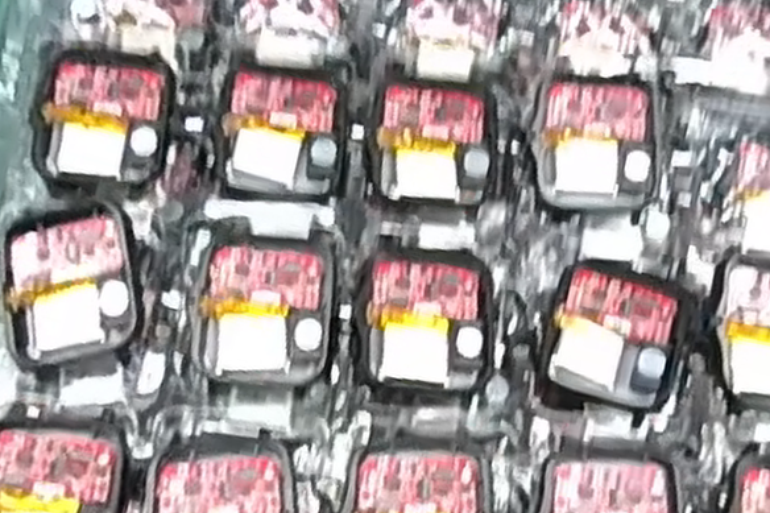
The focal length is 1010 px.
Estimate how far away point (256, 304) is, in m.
0.276
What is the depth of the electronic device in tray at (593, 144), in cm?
30.5
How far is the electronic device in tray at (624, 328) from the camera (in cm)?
28.7
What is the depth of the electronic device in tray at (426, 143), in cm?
30.5
